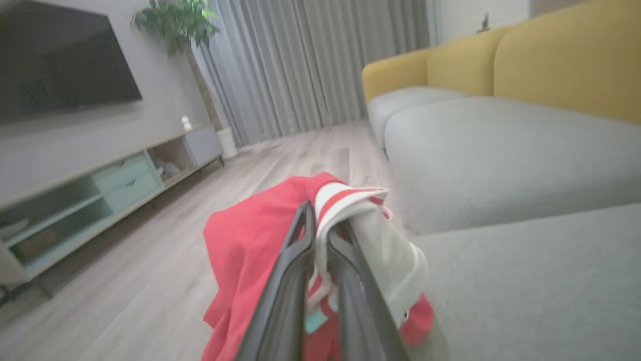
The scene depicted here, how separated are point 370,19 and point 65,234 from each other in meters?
3.716

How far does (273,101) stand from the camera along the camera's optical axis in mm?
3606

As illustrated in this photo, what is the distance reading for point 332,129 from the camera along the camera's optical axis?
3336mm

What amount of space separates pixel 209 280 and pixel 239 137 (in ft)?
10.514

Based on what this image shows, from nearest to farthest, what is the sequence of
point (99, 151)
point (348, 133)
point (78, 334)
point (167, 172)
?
1. point (78, 334)
2. point (99, 151)
3. point (167, 172)
4. point (348, 133)

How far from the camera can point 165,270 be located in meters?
1.183

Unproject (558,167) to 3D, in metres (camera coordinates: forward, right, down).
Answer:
(0.485, 0.493, -0.050)

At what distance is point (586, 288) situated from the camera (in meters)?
0.228

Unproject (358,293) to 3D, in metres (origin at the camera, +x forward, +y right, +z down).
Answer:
(0.065, 0.010, 0.027)

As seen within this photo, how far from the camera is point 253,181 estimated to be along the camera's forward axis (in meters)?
2.108

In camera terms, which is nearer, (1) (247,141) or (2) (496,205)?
(2) (496,205)

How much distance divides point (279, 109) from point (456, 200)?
348.3 centimetres

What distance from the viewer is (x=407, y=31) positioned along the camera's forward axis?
309.4 centimetres

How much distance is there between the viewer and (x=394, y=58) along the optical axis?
2.483 meters

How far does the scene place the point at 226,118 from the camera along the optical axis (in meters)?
3.750

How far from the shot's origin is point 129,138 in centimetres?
211.7

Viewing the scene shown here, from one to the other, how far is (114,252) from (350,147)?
1963mm

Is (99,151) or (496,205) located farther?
(99,151)

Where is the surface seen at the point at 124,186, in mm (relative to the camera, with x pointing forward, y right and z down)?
(1662, -1369, -36)

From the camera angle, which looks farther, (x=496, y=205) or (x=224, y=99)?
(x=224, y=99)

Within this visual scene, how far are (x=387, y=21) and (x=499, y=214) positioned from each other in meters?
3.455

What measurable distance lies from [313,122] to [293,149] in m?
1.027

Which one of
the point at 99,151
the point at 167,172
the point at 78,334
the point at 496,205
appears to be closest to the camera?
the point at 496,205
